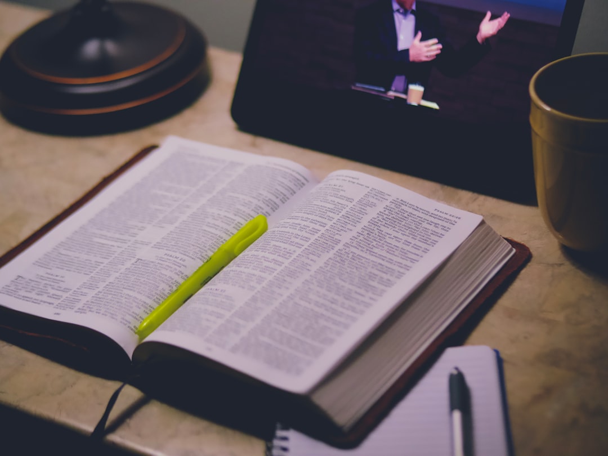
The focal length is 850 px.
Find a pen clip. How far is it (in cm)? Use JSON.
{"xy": [247, 235], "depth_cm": 59.5}
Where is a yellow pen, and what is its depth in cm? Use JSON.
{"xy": [205, 273], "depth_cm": 57.4}
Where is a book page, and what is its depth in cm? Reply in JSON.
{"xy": [319, 280], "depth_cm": 53.5}
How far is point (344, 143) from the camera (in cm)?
68.6
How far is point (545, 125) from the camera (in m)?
0.523
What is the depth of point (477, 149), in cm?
63.7
